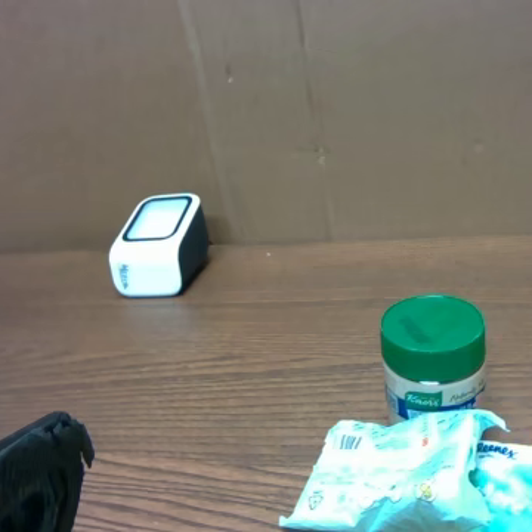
Query: For the green lid and the teal packet at x=509, y=478, whose distance to the camera is larger?
Result: green lid
